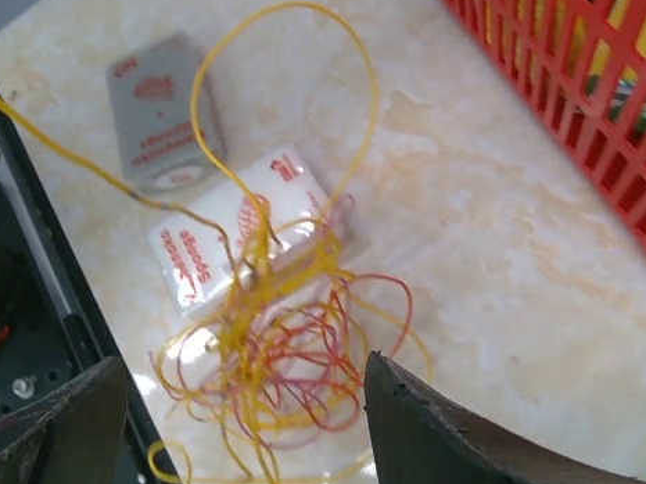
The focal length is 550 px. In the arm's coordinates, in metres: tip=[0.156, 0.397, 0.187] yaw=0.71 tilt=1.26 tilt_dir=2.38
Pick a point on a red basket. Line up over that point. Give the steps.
Red basket: at (616, 92)
Where the gripper would land: (336, 438)
Error right in the picture ≈ 0.140 m
Error up in the picture ≈ 0.130 m
Picture right, in the arm's axes = (cos(yaw), sin(yaw)) = (cos(0.71), sin(0.71)) = (0.758, 0.652)
Picture up, in the arm's axes = (-sin(yaw), cos(yaw)) = (-0.652, 0.758)
Move = error right × picture right + error up × picture up = 0.140 × (0.758, 0.652) + 0.130 × (-0.652, 0.758) = (0.021, 0.190) m
Target = tip + move = (0.156, 0.397) + (0.021, 0.190) = (0.177, 0.587) m
Distance to move = √(0.021² + 0.190²) = 0.191 m
Lined up already (within 0.02 m)? 0.191 ≥ 0.02, so no
